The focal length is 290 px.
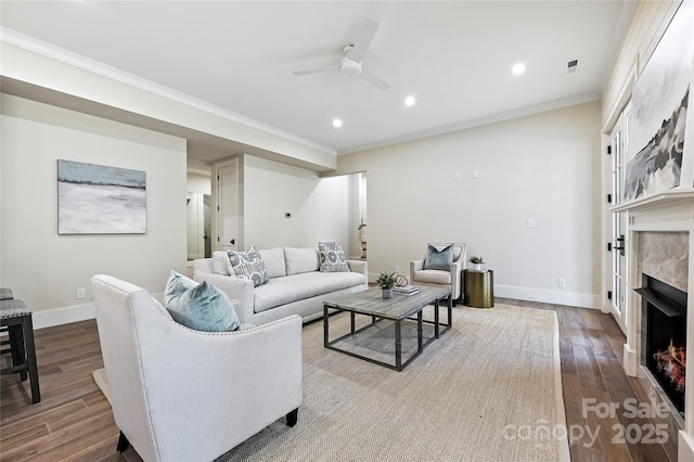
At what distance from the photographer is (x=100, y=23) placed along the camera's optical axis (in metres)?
2.44

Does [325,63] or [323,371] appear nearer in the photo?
[323,371]

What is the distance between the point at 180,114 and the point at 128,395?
3544mm

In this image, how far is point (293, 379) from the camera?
1.55 metres

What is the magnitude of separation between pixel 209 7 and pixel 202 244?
7838 millimetres

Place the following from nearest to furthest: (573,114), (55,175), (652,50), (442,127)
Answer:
(652,50)
(55,175)
(573,114)
(442,127)

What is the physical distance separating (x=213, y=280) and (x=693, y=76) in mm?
3375

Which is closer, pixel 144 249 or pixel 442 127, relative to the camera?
pixel 144 249

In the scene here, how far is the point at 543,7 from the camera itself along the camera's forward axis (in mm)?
2258

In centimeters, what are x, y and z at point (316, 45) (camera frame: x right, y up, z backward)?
(-29, 174, -272)

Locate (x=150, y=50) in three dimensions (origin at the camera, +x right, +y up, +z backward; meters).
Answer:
(-1.90, 1.74, -2.79)

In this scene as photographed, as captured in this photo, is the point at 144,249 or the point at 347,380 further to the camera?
the point at 144,249

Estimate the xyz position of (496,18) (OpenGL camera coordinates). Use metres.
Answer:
(1.22, 1.73, -2.38)

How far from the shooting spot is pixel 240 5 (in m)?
2.25

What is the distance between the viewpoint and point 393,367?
2.22m

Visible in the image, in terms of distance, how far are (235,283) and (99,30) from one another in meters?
2.51

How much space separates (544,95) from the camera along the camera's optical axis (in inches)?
151

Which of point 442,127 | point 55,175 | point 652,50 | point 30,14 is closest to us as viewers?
point 652,50

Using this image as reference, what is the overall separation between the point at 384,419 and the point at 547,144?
4.28m

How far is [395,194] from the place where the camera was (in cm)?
562

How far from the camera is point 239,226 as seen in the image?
5324mm

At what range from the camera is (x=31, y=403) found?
71.9 inches

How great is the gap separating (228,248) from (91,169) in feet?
8.15
